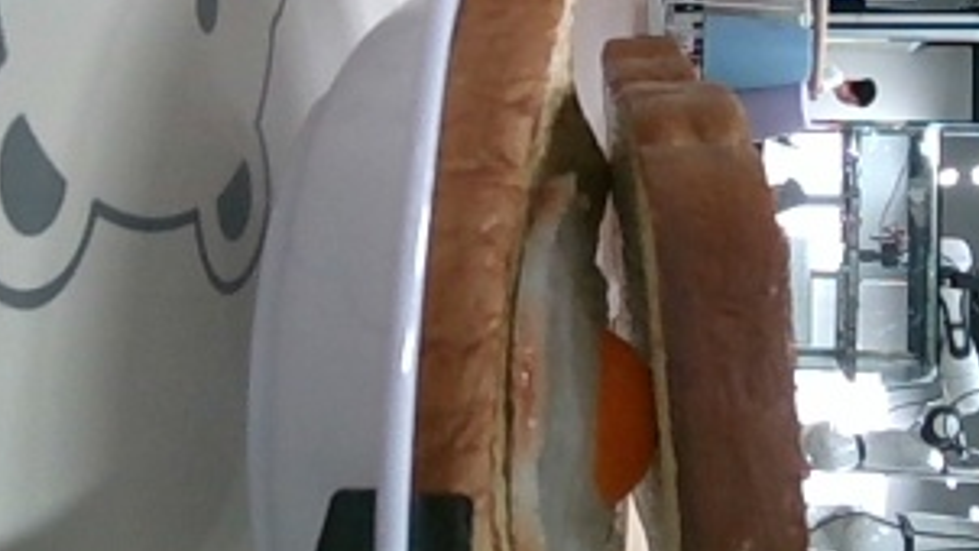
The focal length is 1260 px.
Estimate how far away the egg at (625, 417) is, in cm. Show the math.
Real size: about 2.5 cm
Endpoints: (625, 338), (625, 500)
Apparent size = 500 - 338 = 162 px
Distance from the camera = focal length * real size / apparent size = 1260 * 2.5 / 162 = 19.4 cm
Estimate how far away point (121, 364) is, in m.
0.193
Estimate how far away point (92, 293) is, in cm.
18.4
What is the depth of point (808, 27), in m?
1.272
